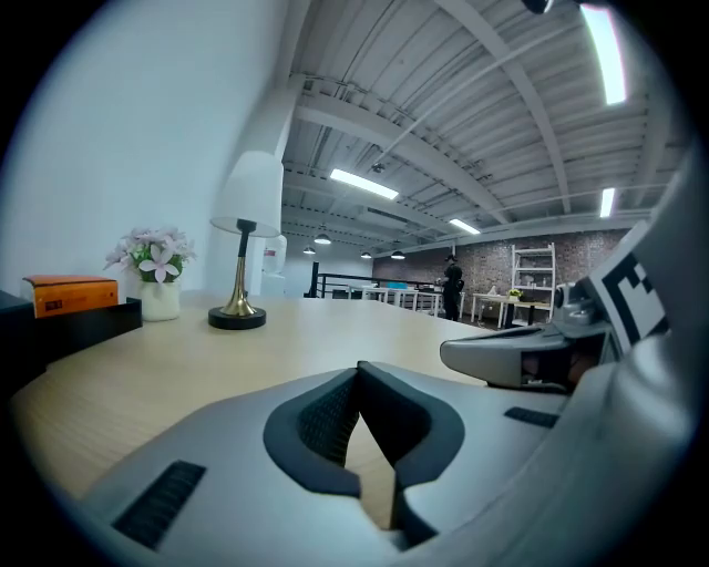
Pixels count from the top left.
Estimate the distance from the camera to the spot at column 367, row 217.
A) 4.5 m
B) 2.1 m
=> A
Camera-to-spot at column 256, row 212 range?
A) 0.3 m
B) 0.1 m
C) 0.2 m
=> A
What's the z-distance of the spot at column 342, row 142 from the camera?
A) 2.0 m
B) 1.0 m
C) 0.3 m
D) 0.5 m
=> A
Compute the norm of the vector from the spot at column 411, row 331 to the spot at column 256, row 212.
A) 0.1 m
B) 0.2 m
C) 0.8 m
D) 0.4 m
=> D
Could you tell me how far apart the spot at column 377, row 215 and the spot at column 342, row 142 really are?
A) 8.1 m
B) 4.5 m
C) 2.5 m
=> C
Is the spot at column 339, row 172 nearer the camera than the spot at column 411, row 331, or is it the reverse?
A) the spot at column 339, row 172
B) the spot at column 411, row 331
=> B
